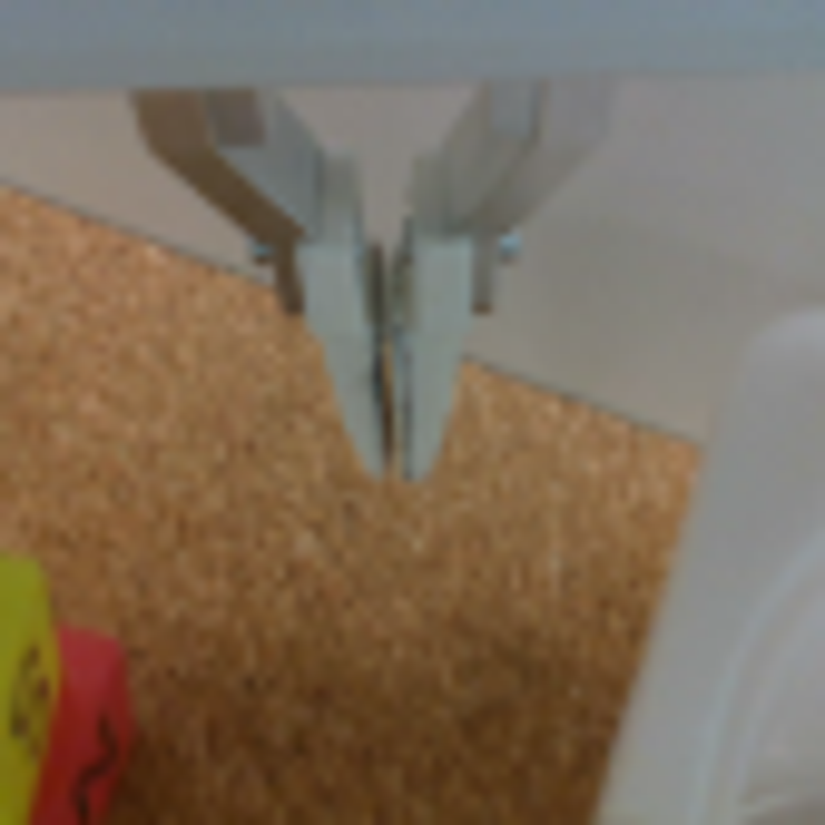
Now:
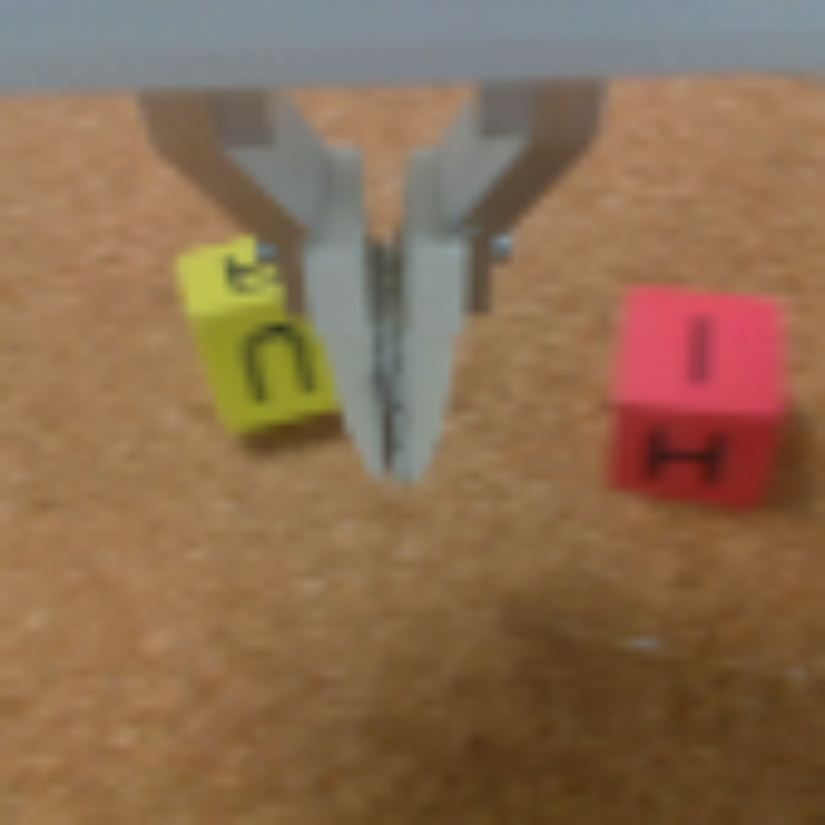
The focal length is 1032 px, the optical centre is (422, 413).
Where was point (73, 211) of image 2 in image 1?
out of view
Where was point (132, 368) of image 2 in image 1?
out of view
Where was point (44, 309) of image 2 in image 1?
out of view
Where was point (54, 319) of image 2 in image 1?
out of view
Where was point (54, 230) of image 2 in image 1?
out of view
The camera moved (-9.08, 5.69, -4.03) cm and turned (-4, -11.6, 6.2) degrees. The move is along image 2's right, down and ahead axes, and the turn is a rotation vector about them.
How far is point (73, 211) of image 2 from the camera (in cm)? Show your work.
Same point in image 1: out of view, so can't triangulate
Depth by eye ~ 31.1 cm
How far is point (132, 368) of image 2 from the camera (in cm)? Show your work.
Same point in image 1: out of view, so can't triangulate
Depth by eye ~ 27.4 cm
